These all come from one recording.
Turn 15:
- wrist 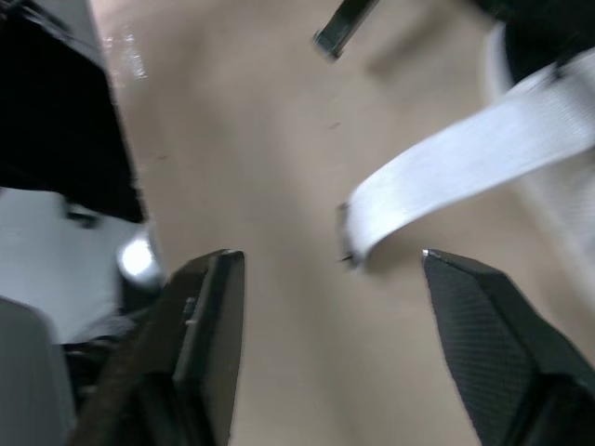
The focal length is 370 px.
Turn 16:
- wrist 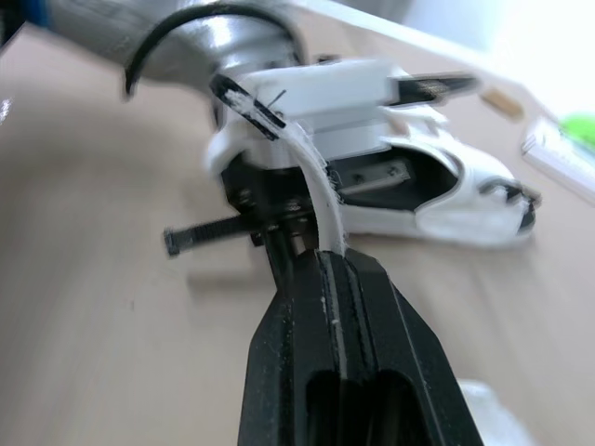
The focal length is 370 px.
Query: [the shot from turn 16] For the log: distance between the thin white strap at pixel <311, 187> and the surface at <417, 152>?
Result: 18.5 centimetres
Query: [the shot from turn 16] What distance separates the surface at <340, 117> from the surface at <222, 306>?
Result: 11.9 centimetres
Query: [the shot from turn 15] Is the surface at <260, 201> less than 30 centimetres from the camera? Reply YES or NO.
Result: YES
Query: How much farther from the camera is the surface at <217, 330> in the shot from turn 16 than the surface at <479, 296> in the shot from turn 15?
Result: 10.4 centimetres
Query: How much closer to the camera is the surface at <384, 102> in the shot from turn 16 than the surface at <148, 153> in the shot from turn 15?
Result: 10.3 centimetres
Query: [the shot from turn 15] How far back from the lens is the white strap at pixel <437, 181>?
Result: 11.2 centimetres
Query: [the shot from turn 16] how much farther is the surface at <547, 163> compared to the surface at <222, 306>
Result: 27.6 centimetres
